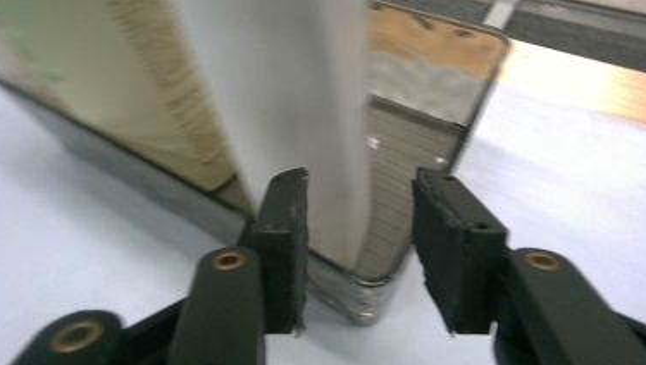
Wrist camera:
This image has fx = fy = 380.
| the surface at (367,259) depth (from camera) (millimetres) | 211 |
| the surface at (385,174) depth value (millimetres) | 240 |
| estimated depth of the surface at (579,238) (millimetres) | 208 |
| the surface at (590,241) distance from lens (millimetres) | 207 |
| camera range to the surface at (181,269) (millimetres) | 218 |
